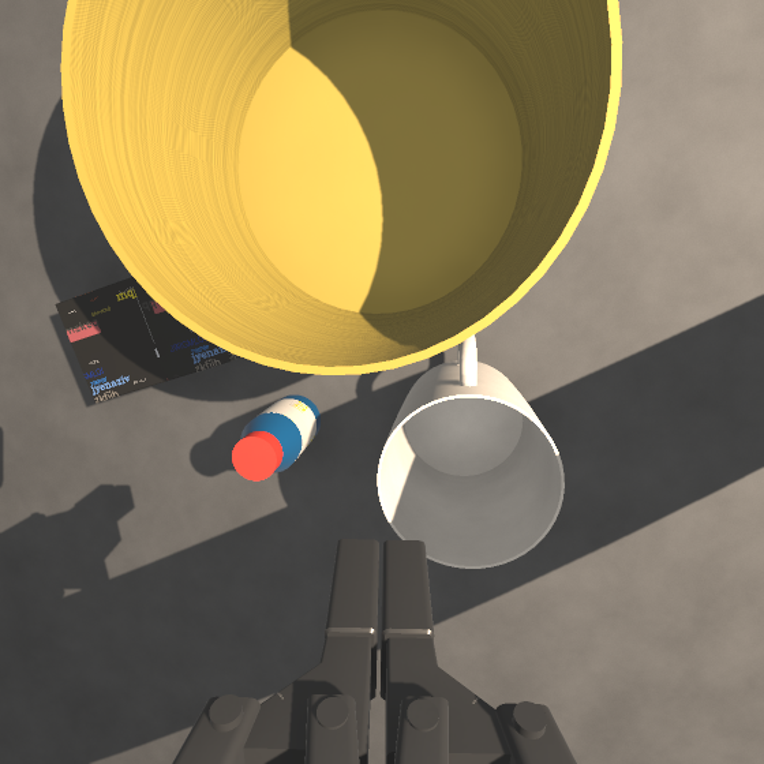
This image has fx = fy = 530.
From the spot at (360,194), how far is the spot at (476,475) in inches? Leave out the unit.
9
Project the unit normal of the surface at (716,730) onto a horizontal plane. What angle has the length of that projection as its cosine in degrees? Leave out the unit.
90
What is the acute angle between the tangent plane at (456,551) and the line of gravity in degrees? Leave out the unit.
0
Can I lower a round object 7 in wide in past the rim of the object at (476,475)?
nope
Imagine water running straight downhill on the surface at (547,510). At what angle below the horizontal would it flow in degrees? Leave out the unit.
89
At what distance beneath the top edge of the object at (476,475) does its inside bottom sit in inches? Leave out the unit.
5
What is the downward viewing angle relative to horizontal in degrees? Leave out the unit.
77
